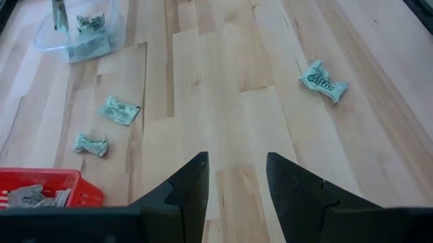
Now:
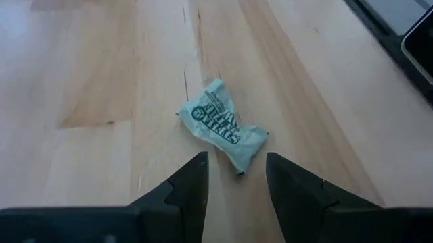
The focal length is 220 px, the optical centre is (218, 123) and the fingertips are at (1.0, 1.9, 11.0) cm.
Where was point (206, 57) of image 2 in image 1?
[306, 48]
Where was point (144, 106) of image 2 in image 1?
[279, 77]
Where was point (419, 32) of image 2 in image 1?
out of view
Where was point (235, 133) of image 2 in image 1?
[331, 85]
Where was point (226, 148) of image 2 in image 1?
[327, 93]
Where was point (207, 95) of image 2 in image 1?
[314, 69]
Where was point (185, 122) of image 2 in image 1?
[305, 83]
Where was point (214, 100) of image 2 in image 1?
[318, 71]
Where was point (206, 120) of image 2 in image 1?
[315, 81]
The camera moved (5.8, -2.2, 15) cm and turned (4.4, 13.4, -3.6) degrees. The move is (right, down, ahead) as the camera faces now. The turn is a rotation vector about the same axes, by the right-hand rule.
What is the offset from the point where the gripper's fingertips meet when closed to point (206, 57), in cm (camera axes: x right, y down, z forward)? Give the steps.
Match in image 1: (306, 48)
Lens distortion: small
With the camera's turn undone = (306, 48) rotated by (-4.4, -13.4, 3.6) degrees = (253, 74)
Parallax in x = 253 - 206 = 47 px
Pixels from centre = 253 - 218 = 35 px
Depth = (focal length · move right - pixels from centre · move ahead) / parallax = (220 · 5.8 - 35 · 15) / 47 = (1276 - 525) / 47 = 751 / 47 = 16.0 cm
Right of the camera = (x - centre x) · depth / focal length = (206 - 218) · 16.0 / 220 = -0.9 cm
Down from the camera = (y - centre y) · depth / focal length = (57 - 123) · 16.0 / 220 = -4.8 cm
Offset = (right, down, depth) - fingertips = (-0.9, -4.8, 16.0) - (1.0, 1.9, 11.0) = (-1.9, -6.7, 5.0) cm
Between the fingers? no
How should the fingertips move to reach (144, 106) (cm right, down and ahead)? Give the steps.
Match in image 1: (279, 77)
Lens distortion: small
With the camera's turn undone = (279, 77) rotated by (-4.4, -13.4, 3.6) degrees = (228, 98)
Parallax in x = 228 - 144 = 84 px
Pixels from centre = 228 - 218 = 10 px
Depth = (focal length · move right - pixels from centre · move ahead) / parallax = (220 · 5.8 - 10 · 15) / 84 = (1276 - 150) / 84 = 1126 / 84 = 13.4 cm
Right of the camera = (x - centre x) · depth / focal length = (144 - 218) · 13.4 / 220 = -4.5 cm
Down from the camera = (y - centre y) · depth / focal length = (106 - 123) · 13.4 / 220 = -1.0 cm
Offset = (right, down, depth) - fingertips = (-4.5, -1.0, 13.4) - (1.0, 1.9, 11.0) = (-5.5, -2.9, 2.4) cm
Between the fingers? no
